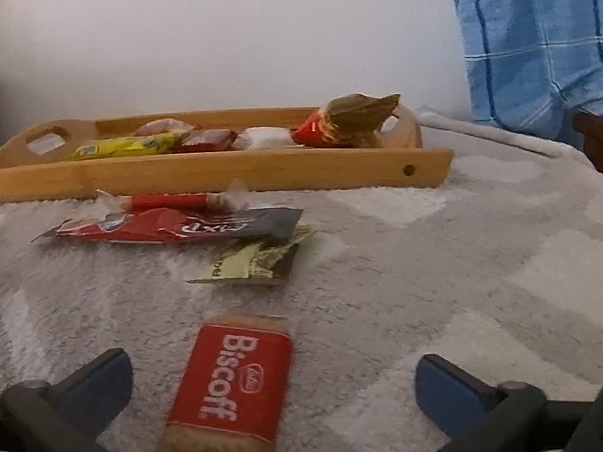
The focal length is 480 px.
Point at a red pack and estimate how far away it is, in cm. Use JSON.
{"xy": [228, 403], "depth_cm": 14.7}
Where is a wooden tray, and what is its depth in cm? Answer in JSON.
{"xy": [18, 174], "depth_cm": 32.1}
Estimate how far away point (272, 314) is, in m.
0.196
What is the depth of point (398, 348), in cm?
17.5
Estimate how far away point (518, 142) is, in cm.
49.0
